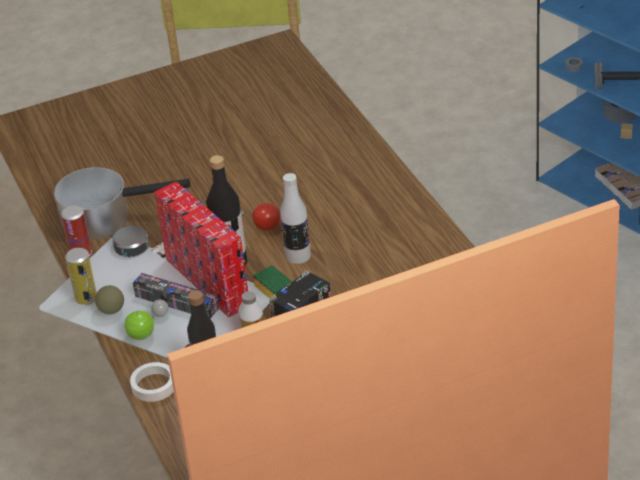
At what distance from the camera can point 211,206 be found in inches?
152.81

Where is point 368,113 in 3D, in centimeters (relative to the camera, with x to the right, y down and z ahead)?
(16.7, -43.6, 588.1)

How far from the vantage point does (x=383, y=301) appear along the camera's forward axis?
3.131 meters

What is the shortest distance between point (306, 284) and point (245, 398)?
2.378 feet

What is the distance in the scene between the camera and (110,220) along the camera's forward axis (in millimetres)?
4110

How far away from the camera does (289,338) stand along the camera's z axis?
10.125 feet

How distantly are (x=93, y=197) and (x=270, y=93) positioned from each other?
0.607m

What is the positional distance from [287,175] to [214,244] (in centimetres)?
26.1

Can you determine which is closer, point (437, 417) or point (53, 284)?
point (437, 417)

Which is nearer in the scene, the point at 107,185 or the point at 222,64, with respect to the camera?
the point at 107,185

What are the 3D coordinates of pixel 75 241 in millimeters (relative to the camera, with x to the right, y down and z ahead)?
(-576, 4, 4018)

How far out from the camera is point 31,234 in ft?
18.028

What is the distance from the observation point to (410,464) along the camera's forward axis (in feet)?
11.221

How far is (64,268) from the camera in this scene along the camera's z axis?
4.050 meters

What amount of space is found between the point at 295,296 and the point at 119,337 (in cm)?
41.1

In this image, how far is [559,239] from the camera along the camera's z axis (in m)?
3.230

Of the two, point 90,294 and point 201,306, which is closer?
point 201,306

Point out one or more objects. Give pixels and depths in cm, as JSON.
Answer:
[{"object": "can", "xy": [76, 228], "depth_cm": 399.5}, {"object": "box", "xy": [171, 293], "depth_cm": 387.5}]
